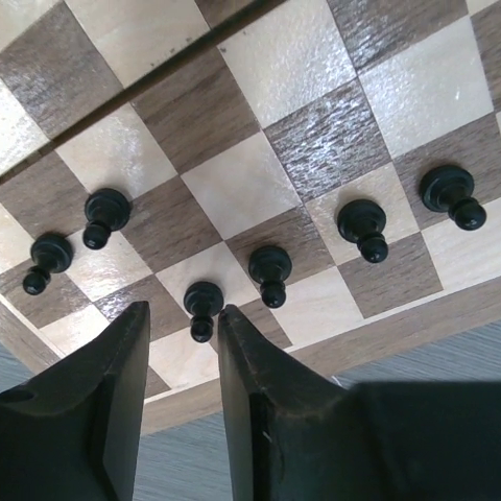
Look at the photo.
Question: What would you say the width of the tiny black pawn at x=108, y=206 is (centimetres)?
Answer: Somewhere near 1.4 centimetres.

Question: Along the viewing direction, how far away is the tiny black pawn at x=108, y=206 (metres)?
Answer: 0.152 metres, roughly.

